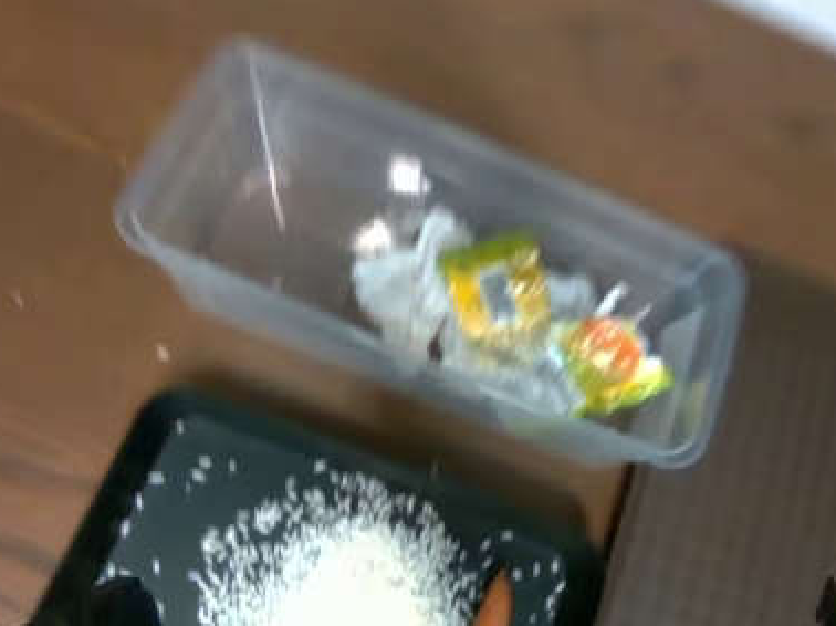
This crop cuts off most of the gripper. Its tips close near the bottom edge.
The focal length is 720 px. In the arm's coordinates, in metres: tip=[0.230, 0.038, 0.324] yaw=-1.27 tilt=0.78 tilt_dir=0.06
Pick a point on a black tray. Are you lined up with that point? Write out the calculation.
Black tray: pixel (171, 478)
Going straight down, the gripper lands at: (344, 583)
Error right in the picture ≈ -0.100 m
Error up in the picture ≈ 0.056 m
Picture right, in the arm's axes = (cos(yaw), sin(yaw)) = (cos(-1.27), sin(-1.27)) = (0.296, -0.955)
Picture up, in the arm's axes = (-sin(yaw), cos(yaw)) = (0.955, 0.296)
Move = error right × picture right + error up × picture up = -0.100 × (0.296, -0.955) + 0.056 × (0.955, 0.296) = (0.024, 0.112) m
New position = tip + move = (0.230, 0.038) + (0.024, 0.112) = (0.254, 0.150) m
Distance to move = √(0.024² + 0.112²) = 0.115 m
Lined up (within 0.02 m)? 0.115 ≥ 0.02, so no
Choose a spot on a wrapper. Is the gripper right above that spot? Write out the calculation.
Wrapper: pixel (498, 293)
Going straight down, the gripper lands at: (344, 583)
Error right in the picture ≈ 0.071 m
Error up in the picture ≈ 0.157 m
Picture right, in the arm's axes = (cos(yaw), sin(yaw)) = (cos(-1.27), sin(-1.27)) = (0.296, -0.955)
Picture up, in the arm's axes = (-sin(yaw), cos(yaw)) = (0.955, 0.296)
Move = error right × picture right + error up × picture up = 0.071 × (0.296, -0.955) + 0.157 × (0.955, 0.296) = (0.171, -0.021) m
New position = tip + move = (0.230, 0.038) + (0.171, -0.021) = (0.401, 0.017) m
Distance to move = √(0.171² + (-0.021)²) = 0.172 m
Lined up (within 0.02 m)? 0.172 ≥ 0.02, so no
